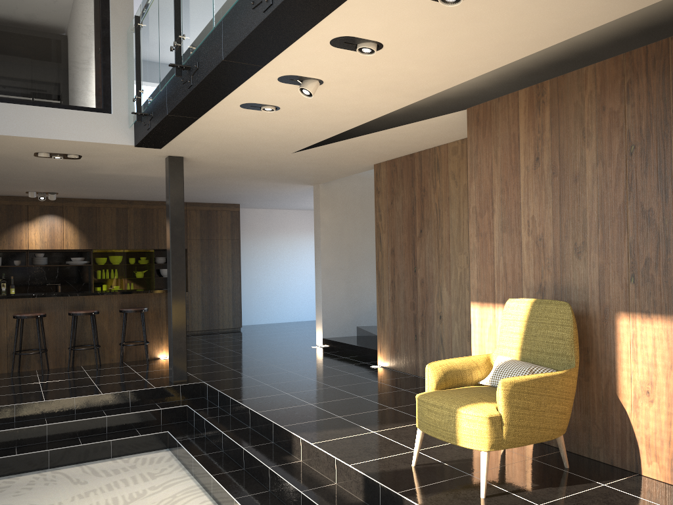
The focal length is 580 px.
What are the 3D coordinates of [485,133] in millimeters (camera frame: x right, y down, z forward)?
(1237, -1058, 4843)

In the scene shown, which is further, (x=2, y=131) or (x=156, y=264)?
(x=156, y=264)

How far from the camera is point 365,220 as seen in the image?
9848 mm

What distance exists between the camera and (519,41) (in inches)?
138

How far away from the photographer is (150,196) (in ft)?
35.8

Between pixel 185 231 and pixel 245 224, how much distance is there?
186cm

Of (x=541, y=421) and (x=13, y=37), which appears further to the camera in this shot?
(x=13, y=37)

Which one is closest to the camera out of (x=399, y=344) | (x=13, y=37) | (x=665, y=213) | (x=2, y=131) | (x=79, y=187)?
(x=665, y=213)

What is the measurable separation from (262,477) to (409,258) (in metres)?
3.41

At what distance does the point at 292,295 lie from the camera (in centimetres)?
1400

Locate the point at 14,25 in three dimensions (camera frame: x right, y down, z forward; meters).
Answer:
(-14.25, -10.38, 25.81)

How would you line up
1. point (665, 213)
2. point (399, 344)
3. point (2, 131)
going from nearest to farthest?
point (665, 213)
point (2, 131)
point (399, 344)

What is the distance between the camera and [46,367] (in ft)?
26.3

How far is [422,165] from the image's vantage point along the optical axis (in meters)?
6.88

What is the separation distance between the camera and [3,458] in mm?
5420

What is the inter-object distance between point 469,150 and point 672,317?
217cm

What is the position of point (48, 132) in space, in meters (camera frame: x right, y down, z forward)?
(-2.91, -1.29, 5.89)

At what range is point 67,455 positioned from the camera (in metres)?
5.68

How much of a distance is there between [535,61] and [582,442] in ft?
9.87

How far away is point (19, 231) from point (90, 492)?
6.96m

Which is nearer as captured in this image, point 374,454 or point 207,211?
point 374,454

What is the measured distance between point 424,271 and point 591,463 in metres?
3.28

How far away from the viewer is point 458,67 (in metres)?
3.96
